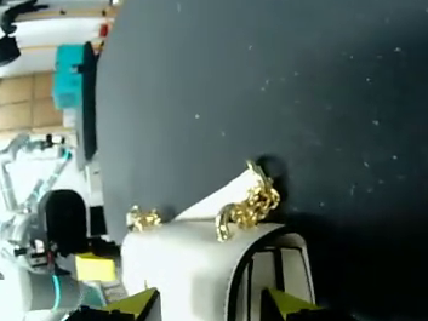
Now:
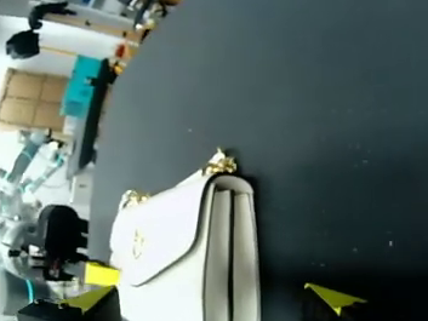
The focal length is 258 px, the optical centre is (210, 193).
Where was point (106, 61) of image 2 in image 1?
[88, 44]
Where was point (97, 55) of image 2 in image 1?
[79, 40]
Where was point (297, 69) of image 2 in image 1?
[375, 5]
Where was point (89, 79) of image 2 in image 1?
[75, 67]
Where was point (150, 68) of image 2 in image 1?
[130, 40]
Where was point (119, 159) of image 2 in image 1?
[119, 154]
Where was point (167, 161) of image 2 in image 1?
[176, 161]
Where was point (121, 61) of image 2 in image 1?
[106, 40]
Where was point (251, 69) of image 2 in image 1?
[281, 11]
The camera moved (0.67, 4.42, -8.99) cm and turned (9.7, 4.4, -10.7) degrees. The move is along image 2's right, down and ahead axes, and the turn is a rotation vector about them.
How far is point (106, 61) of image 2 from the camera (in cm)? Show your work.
Match in image 1: (88, 44)
Lens distortion: too large to triangulate
Depth by eye ≈ 131.6 cm
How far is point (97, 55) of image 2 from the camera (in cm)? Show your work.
Match in image 1: (79, 40)
Lens distortion: too large to triangulate
Depth by eye ≈ 311.2 cm
